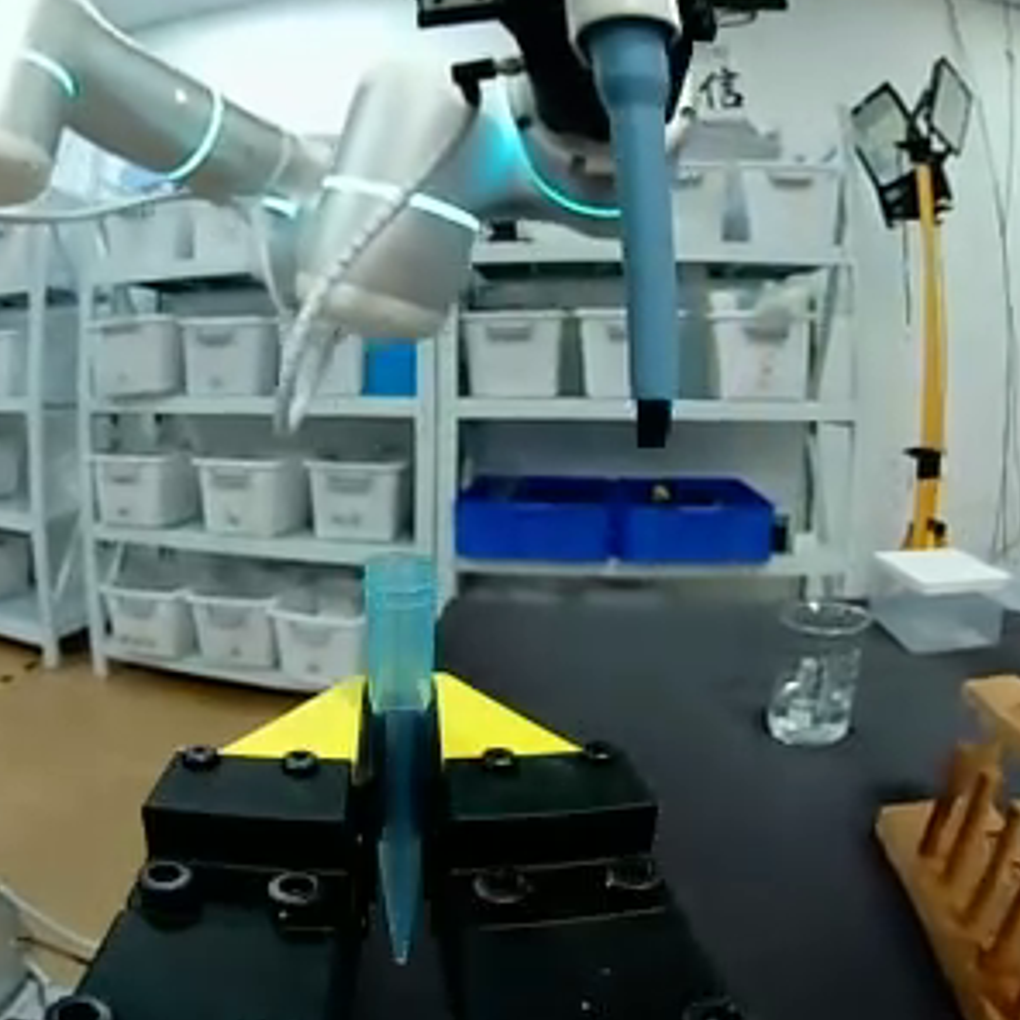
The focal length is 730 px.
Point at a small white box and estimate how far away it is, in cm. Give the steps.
Pixel: (256, 494)
Opposite edges: (205, 497), (304, 497)
Size in pixels = 304 - 205 = 99 px
Actual size ≈ 30.6 cm
Depth = focal length · actual size / size in pixels = 730 · 30.6 / 99 = 225.6 cm
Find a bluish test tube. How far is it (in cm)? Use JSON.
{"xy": [408, 604], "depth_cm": 10.6}
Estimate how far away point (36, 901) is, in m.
1.067
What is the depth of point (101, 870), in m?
1.216
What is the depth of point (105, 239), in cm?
227.1
